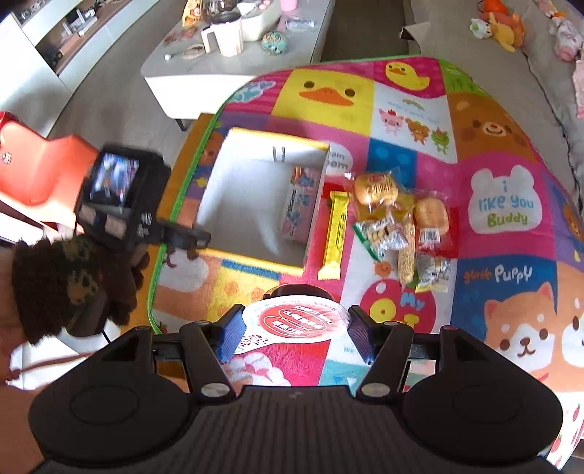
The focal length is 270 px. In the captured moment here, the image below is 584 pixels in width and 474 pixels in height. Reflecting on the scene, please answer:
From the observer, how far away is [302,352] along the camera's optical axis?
1.270 feet

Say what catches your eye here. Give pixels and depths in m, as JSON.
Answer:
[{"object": "yellow bar", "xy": [334, 233], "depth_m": 0.409}]

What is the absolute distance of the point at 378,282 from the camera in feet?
1.354

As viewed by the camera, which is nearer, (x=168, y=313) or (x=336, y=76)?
(x=168, y=313)

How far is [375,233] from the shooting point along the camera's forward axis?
1.341ft

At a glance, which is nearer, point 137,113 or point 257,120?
point 257,120

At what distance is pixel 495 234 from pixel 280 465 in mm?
454

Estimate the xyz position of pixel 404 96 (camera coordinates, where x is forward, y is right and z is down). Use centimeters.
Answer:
(53.0, 25.3, -35.0)

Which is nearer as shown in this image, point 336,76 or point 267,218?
point 267,218

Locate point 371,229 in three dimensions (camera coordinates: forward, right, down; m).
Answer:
(0.411, 0.116, -0.026)

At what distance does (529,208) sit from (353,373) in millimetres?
393

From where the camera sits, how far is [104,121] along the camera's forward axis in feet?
3.667

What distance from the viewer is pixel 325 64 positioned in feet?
1.847

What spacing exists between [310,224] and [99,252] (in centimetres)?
29.0

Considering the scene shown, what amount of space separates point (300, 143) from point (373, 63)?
1.395 feet

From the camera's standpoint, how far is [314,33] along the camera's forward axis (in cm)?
71.6

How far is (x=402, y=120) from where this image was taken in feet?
1.609

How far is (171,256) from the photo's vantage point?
421mm
